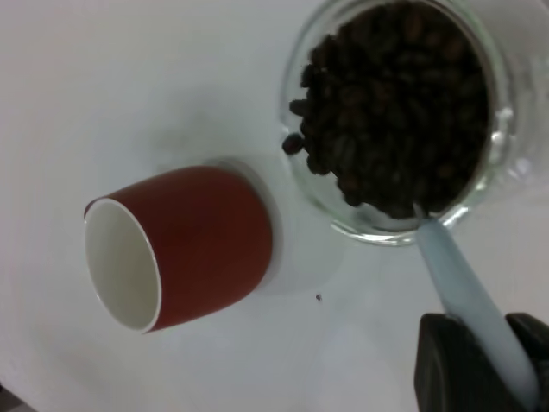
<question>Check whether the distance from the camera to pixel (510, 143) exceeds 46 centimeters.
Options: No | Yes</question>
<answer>No</answer>
